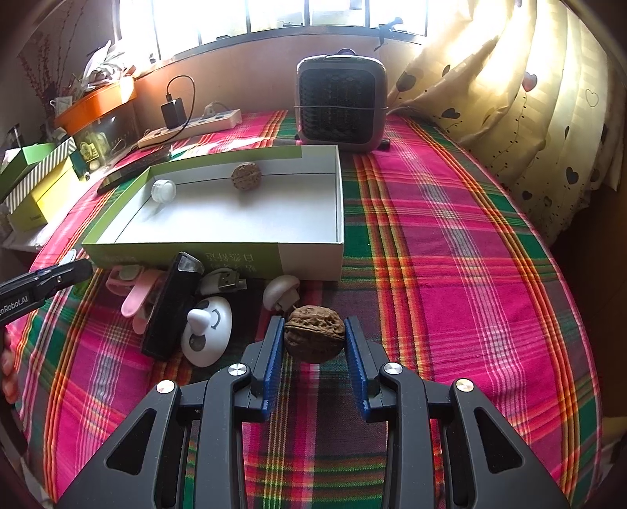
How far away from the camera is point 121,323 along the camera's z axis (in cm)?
14.1

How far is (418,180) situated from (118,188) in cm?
45.5

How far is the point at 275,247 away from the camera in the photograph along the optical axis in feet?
0.454

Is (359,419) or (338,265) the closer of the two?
(359,419)

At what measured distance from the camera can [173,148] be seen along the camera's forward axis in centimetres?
37.9

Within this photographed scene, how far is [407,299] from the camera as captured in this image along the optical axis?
150 millimetres

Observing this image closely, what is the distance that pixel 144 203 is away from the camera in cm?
24.5

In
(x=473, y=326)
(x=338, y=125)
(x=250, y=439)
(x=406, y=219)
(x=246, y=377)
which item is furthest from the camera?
(x=338, y=125)

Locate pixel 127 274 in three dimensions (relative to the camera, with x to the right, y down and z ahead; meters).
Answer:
(-0.141, 0.009, 0.145)

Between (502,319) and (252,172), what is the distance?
25.6cm

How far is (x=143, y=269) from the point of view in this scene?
0.489 ft

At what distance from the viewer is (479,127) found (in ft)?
1.305

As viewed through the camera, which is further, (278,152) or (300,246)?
(278,152)

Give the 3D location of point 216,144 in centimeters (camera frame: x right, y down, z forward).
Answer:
(-16.3, -20.2, 35.4)

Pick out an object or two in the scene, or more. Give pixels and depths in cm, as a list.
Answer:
- white egg-shaped gadget (207, 331): 11.7 cm
- heater (341, 104): 24.3 cm
- black block (173, 305): 12.0 cm
- pink clip (133, 294): 13.2 cm
- USB plug (223, 280): 14.5 cm

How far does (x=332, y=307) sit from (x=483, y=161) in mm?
637

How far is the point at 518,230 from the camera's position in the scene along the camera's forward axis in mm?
192

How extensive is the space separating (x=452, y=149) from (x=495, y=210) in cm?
18.0
